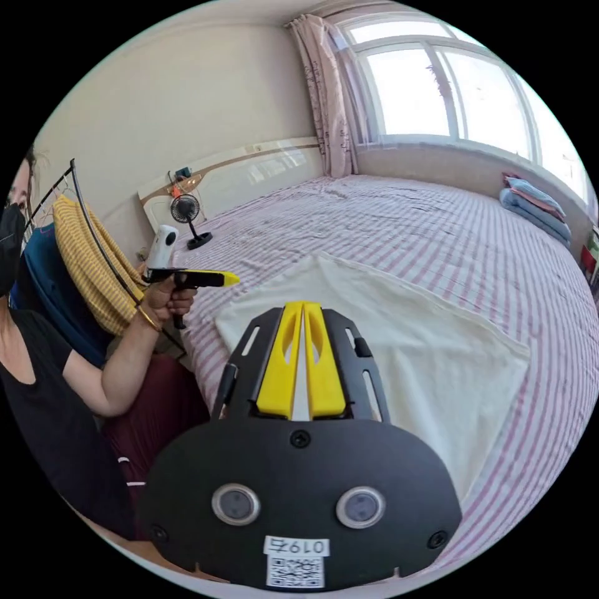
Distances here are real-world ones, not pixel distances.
The spot at pixel (216, 368) and the spot at pixel (428, 269) sit about 22.0 inches from each other.
Looking at the spot at pixel (216, 368) and the spot at pixel (428, 269), the camera sits closer to the spot at pixel (216, 368).
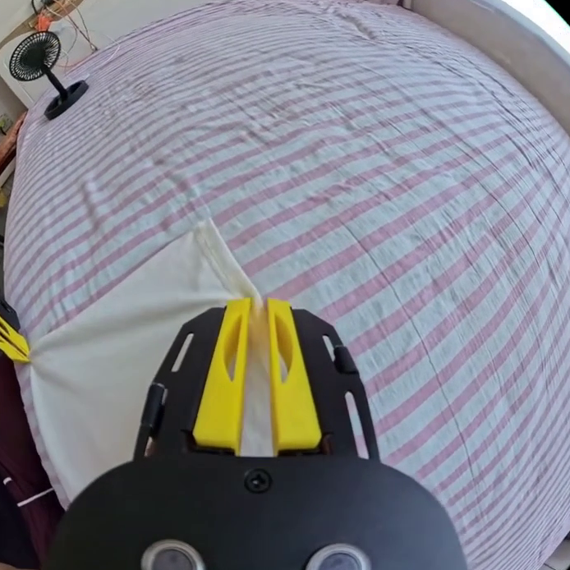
The spot at pixel (385, 445) and the spot at pixel (452, 264) sit about 8.4 inches from each other.
Looking at the spot at pixel (63, 373) and the spot at pixel (378, 158), the camera sits closer to the spot at pixel (63, 373).
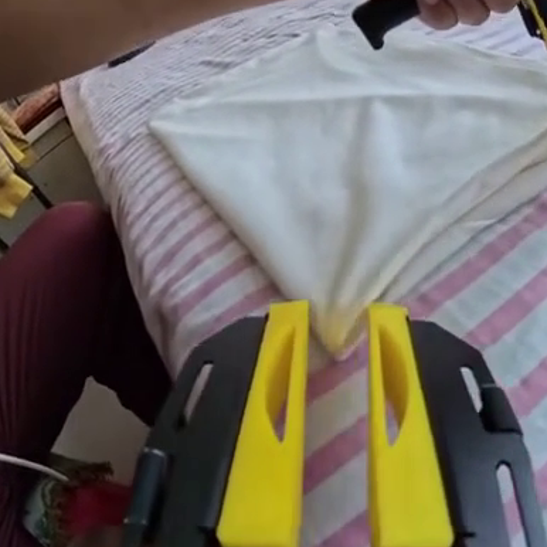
The spot at pixel (532, 143) and the spot at pixel (508, 251) sit about 4.9 inches from each other.
